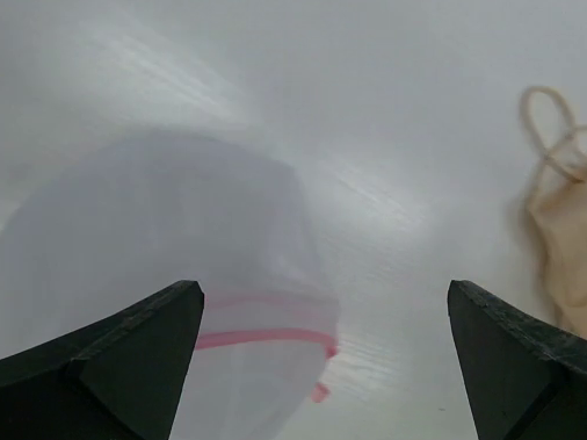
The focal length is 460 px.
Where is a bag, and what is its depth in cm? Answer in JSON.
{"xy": [159, 210], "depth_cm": 25.5}
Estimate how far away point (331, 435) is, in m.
0.319
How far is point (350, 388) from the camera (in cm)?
31.6
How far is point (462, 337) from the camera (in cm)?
13.8
